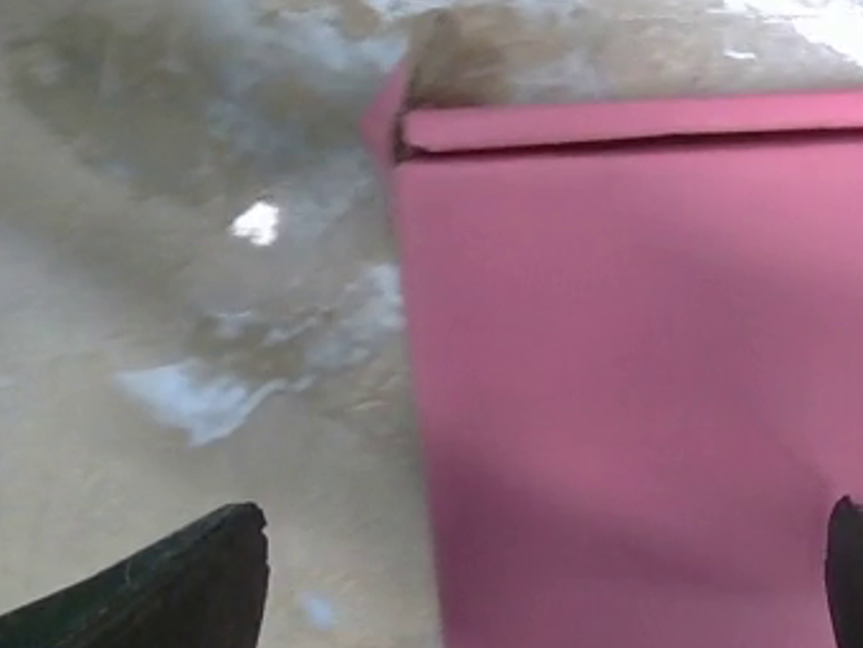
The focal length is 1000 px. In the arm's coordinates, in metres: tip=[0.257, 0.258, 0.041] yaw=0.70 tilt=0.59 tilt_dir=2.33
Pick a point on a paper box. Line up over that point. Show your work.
Paper box: at (684, 492)
Where the gripper would land: (544, 507)
Gap right in the image: about 0.022 m
Gap up in the image: about 0.003 m
Image right, in the arm's axes = (cos(yaw), sin(yaw)) = (cos(0.70), sin(0.70)) = (0.765, 0.644)
Image up, in the arm's axes = (-sin(yaw), cos(yaw)) = (-0.644, 0.765)
Move = gap right * image right + gap up * image up = 0.022 * (0.765, 0.644) + 0.003 * (-0.644, 0.765) = (0.015, 0.016) m
New position = tip + move = (0.257, 0.258) + (0.015, 0.016) = (0.272, 0.274) m
Length of the move = sqrt(0.015^2 + 0.016^2) = 0.022 m
Lined up to begin with (within 0.02 m)? 0.022 >= 0.02, so no
